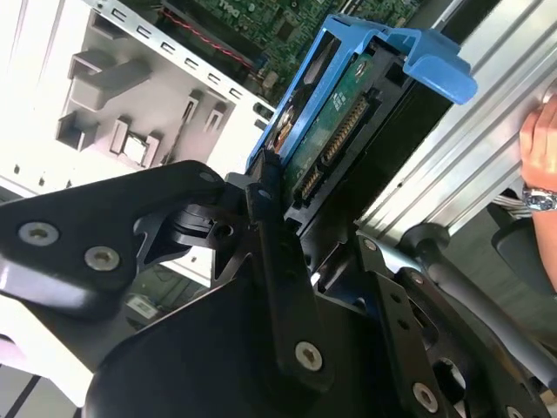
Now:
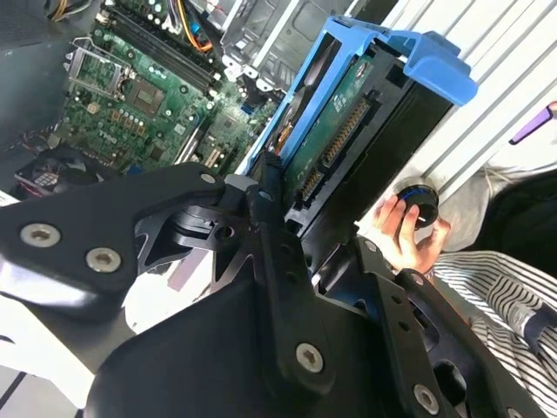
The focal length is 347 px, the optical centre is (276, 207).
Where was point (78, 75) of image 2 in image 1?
out of view
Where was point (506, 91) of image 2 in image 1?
out of view
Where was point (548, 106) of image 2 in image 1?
out of view
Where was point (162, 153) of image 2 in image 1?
[293, 30]
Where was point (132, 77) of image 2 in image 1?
out of view
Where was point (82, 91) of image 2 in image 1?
out of view
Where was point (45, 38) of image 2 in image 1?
out of view
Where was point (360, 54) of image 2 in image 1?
moved
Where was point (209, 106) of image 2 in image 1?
out of view
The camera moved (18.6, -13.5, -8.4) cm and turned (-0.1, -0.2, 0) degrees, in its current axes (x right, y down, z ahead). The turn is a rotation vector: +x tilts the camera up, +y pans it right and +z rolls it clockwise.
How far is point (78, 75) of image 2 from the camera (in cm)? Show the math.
Match in image 1: out of view, so can't triangulate
Depth ≈ 43.0 cm
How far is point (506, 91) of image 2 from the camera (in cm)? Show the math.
Match in image 1: out of view, so can't triangulate
Depth ≈ 45.0 cm
